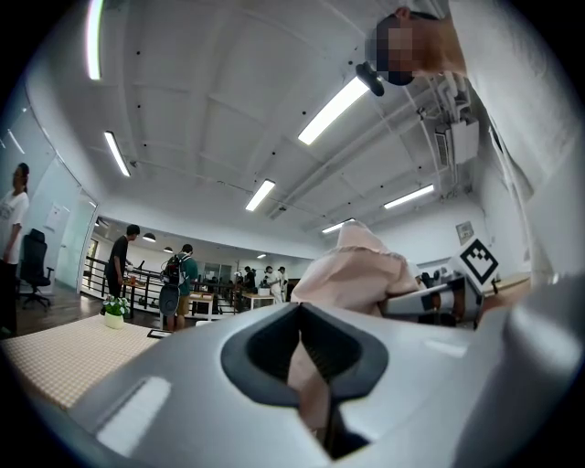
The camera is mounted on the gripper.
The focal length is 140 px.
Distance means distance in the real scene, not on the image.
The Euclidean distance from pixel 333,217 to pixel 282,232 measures 1.80 metres.
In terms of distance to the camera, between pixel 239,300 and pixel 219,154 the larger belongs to pixel 239,300.
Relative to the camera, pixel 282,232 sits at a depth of 4.77 metres.
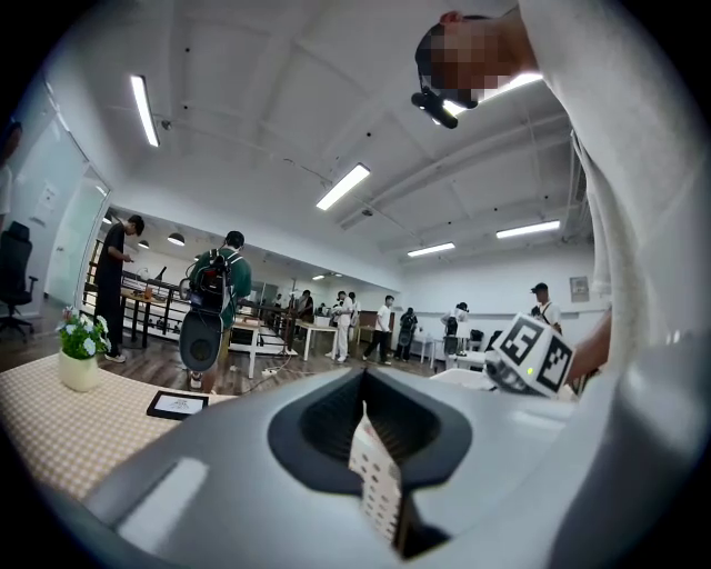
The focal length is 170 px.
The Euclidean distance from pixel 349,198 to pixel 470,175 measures 2.31 metres.
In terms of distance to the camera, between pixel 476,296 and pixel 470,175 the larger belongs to pixel 476,296.
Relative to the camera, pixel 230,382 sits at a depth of 1.53 metres.
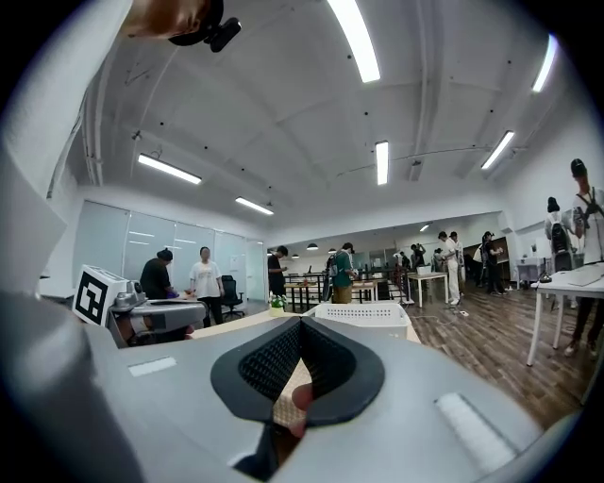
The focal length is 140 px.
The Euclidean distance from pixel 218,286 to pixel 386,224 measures 4.10 metres.
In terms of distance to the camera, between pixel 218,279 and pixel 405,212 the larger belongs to pixel 405,212.
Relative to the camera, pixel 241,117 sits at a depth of 1.85 metres.
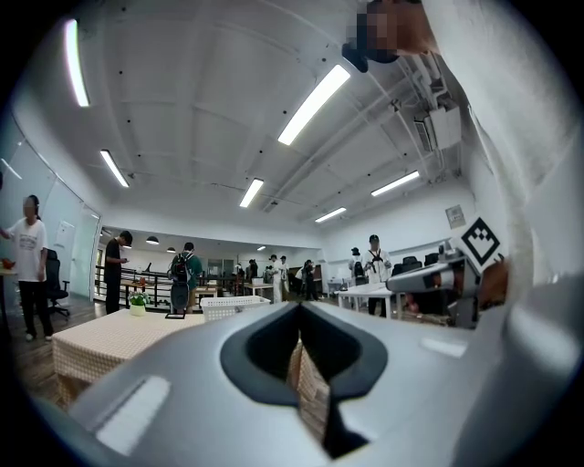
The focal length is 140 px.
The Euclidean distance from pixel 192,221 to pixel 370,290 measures 4.43 metres.
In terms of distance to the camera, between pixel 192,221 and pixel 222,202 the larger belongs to pixel 222,202.
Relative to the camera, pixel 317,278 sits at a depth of 5.49 metres.
